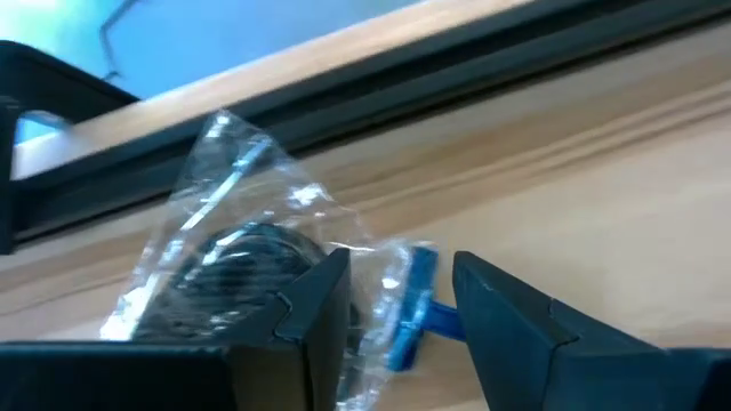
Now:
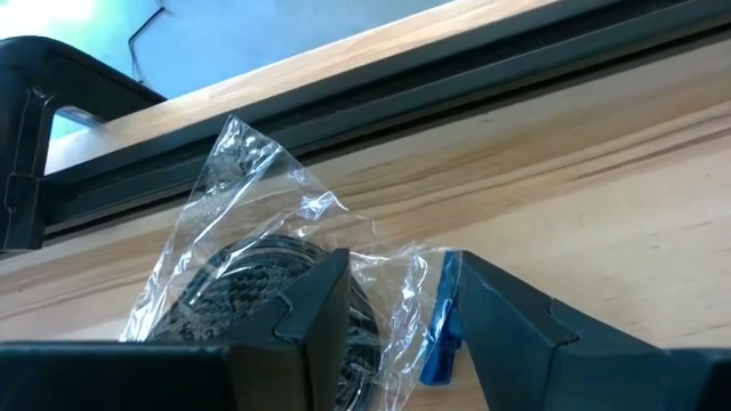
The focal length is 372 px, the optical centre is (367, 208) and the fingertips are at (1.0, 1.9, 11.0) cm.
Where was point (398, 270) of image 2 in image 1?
[380, 261]
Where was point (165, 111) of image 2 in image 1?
[140, 112]
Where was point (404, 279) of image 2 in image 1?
[386, 269]
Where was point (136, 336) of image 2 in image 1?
[121, 327]
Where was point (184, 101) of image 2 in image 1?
[159, 101]
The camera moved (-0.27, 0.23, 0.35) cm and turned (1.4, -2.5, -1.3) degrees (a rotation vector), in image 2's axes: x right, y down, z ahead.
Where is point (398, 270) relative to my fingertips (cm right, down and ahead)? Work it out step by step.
Same point in image 1: (380, 261)
Lens distortion: small
With the camera's turn undone = (380, 261) rotated by (-1.4, 2.5, 1.3) degrees = (395, 271)
Disparity in x = 395 - 398 = -3 px, too small to triangulate
Depth by eye: about 12.1 cm
Right of the camera = (x - centre x) * depth / focal length = (398 - 367) * 12.1 / 372 = 1.0 cm
Down from the camera = (y - centre y) * depth / focal length = (270 - 208) * 12.1 / 372 = 2.0 cm
Offset = (right, down, depth) - fingertips = (1.0, 2.0, 12.1) - (1.0, 1.9, 11.0) = (0.0, 0.1, 1.1) cm
Would the fingertips close on that exact spot? maybe
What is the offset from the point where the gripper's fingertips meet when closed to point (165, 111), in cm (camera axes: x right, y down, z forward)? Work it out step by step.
Same point in image 1: (140, 112)
Lens distortion: small
With the camera's turn undone = (140, 112) rotated by (-1.4, 2.5, 1.3) degrees = (165, 119)
Disparity in y = 119 - 111 = 8 px, too small to triangulate
Depth by eye: about 14.0 cm
Right of the camera = (x - centre x) * depth / focal length = (165 - 367) * 14.0 / 372 = -7.6 cm
Down from the camera = (y - centre y) * depth / focal length = (111 - 208) * 14.0 / 372 = -3.7 cm
Offset = (right, down, depth) - fingertips = (-7.6, -3.7, 14.0) - (1.0, 1.9, 11.0) = (-8.6, -5.6, 3.0) cm
Would the fingertips close on that exact spot? no
